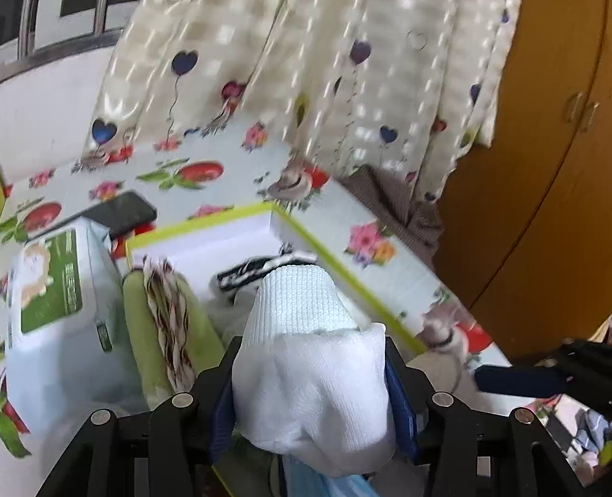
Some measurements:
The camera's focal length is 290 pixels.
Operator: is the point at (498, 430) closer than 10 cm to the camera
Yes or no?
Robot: Yes.
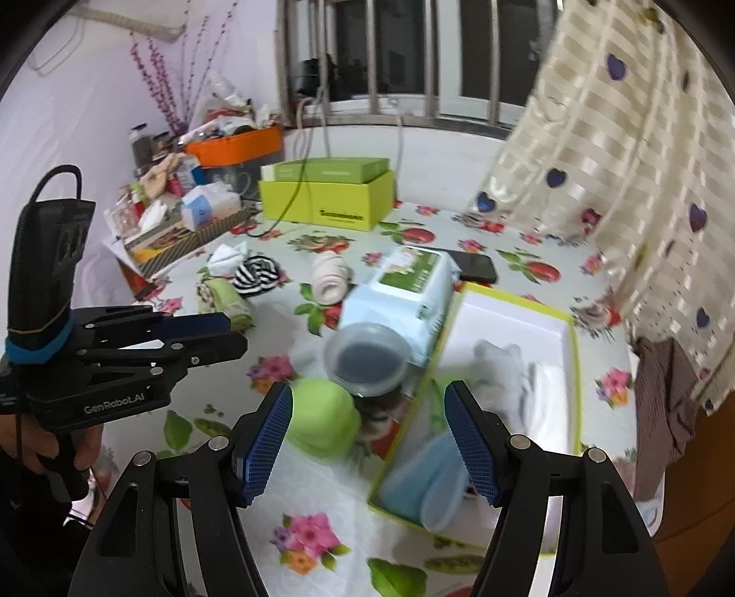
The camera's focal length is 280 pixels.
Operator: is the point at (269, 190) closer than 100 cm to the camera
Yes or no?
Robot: Yes.
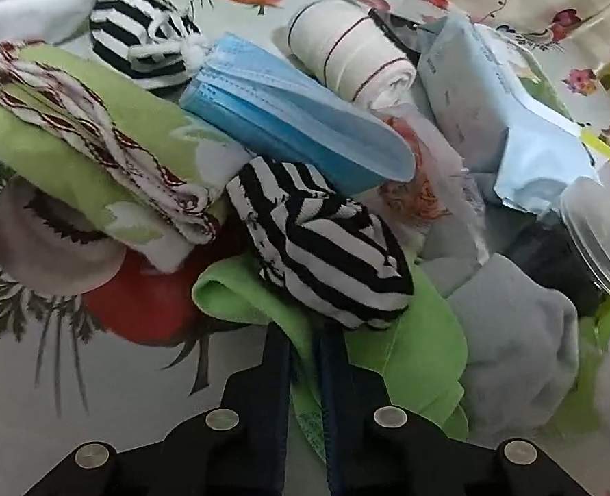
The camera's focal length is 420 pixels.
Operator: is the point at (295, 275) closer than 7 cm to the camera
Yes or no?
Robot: No.
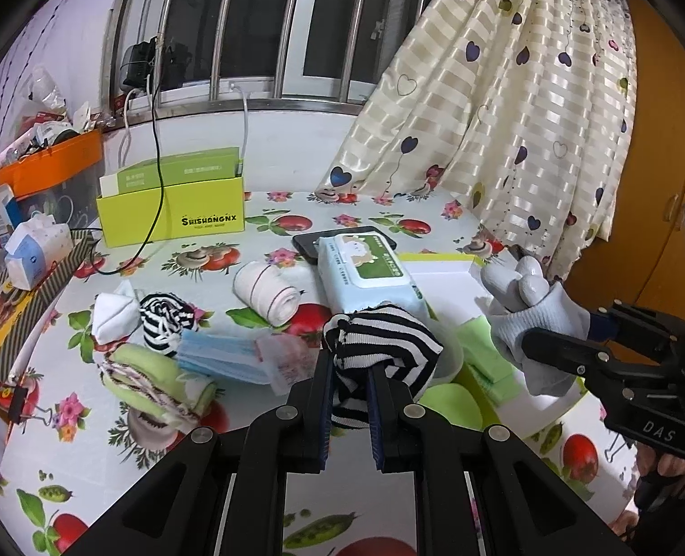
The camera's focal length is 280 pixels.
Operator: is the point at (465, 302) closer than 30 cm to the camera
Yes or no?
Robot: No.
